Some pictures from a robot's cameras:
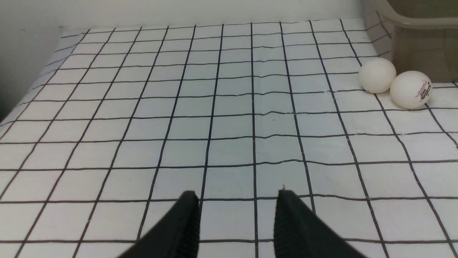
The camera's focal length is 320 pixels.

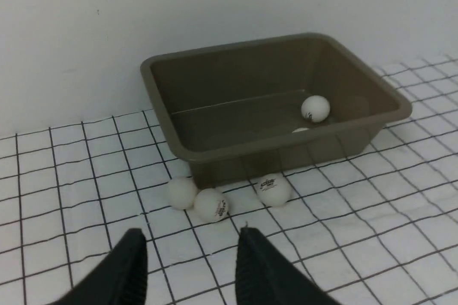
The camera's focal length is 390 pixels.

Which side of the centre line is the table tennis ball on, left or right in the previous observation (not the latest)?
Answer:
right
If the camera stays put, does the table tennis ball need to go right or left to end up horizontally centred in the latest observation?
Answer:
left
